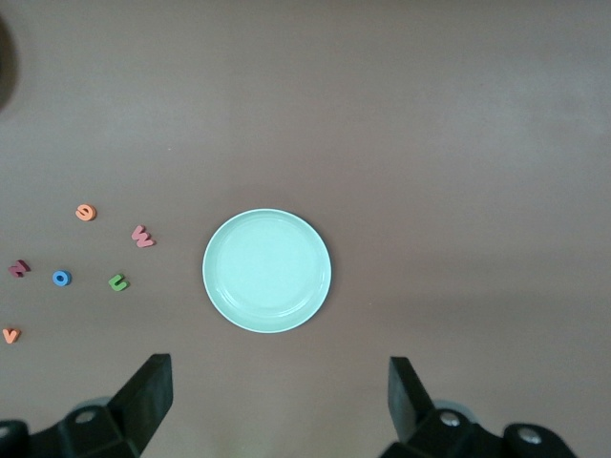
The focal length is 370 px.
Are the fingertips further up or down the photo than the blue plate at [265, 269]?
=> In the photo, the fingertips appear further down.
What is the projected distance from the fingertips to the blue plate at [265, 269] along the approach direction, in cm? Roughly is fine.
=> 42 cm in the pointing direction.
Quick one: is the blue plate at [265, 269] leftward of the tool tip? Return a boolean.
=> True
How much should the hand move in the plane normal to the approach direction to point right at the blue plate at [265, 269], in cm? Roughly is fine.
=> Move 5 cm to the left and 5 cm down.
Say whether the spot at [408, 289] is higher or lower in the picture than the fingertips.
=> The spot at [408, 289] is higher in the picture.
